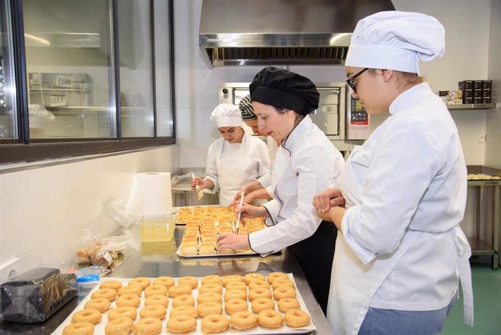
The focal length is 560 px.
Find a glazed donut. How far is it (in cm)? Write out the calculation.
Pixel: (87, 316)
Edge pixels: (71, 318), (102, 316)
Span in pixels = sqrt((102 - 71)**2 + (318 - 316)**2) = 31 px
Physical span ~ 9.5 cm
Distance from the camera = focal length * physical span / span in pixels = 560 * 9.5 / 31 = 171.6 cm
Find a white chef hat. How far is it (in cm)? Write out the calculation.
Pixel: (396, 41)
Edge pixels: (349, 46), (444, 35)
Span in pixels = sqrt((444 - 349)**2 + (46 - 35)**2) = 96 px
Physical span ~ 29.8 cm
Distance from the camera = focal length * physical span / span in pixels = 560 * 29.8 / 96 = 173.8 cm
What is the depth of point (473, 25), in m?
5.060
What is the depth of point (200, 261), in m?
2.238
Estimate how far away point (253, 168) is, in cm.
373.0
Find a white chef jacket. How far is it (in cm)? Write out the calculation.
Pixel: (297, 187)
Edge pixels: (265, 255), (320, 130)
Span in pixels = sqrt((320 - 265)**2 + (255 - 130)**2) = 137 px
Physical span ~ 53.7 cm
Distance from the camera = focal length * physical span / span in pixels = 560 * 53.7 / 137 = 219.5 cm
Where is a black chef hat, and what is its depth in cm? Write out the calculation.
Pixel: (284, 90)
Edge pixels: (252, 81), (318, 100)
Span in pixels = sqrt((318 - 252)**2 + (100 - 81)**2) = 69 px
Physical span ~ 27.9 cm
Distance from the camera = focal length * physical span / span in pixels = 560 * 27.9 / 69 = 226.4 cm
